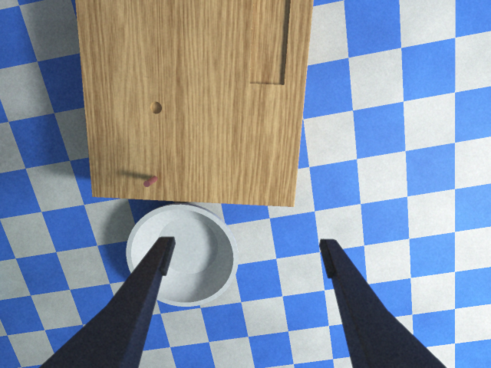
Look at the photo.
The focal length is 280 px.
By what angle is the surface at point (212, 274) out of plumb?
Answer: ~50°
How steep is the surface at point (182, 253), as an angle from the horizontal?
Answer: ~0°
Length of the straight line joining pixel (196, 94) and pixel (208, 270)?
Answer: ~16 centimeters
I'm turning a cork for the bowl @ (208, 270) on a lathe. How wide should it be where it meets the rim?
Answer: ~9 centimeters
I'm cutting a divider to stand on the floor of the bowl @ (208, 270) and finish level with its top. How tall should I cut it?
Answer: ~2 centimeters
